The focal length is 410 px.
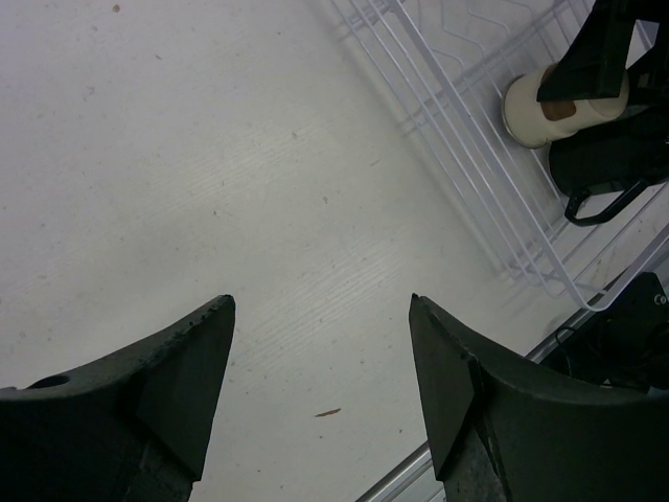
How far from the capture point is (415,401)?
42.1 cm

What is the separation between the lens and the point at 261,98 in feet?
1.201

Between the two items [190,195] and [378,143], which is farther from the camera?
[378,143]

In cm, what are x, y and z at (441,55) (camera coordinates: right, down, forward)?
(10.5, -20.7, 42.1)

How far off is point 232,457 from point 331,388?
0.108 metres

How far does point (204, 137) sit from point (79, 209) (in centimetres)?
11.6

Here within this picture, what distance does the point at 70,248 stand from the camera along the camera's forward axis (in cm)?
32.3

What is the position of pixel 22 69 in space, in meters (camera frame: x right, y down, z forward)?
(-0.245, -0.142, 0.310)

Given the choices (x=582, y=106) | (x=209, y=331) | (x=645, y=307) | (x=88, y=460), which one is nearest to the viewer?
(x=88, y=460)

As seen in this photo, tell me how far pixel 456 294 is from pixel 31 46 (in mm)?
432

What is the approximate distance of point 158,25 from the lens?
0.338 meters

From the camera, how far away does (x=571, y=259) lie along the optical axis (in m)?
0.482

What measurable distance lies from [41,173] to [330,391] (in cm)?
30.8

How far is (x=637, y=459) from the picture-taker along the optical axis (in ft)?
0.137

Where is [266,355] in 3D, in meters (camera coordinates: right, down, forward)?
(-0.069, 0.092, 0.373)

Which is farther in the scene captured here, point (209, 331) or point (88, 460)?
point (209, 331)

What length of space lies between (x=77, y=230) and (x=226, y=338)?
25.9cm

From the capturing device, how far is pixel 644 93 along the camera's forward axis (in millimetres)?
351

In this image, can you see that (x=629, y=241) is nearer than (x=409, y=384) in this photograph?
No

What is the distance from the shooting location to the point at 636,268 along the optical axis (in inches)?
19.00

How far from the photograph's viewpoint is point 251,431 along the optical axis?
1.215ft

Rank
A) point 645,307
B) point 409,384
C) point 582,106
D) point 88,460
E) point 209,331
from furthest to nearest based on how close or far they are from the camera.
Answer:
point 645,307
point 409,384
point 582,106
point 209,331
point 88,460

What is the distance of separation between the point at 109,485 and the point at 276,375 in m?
0.316
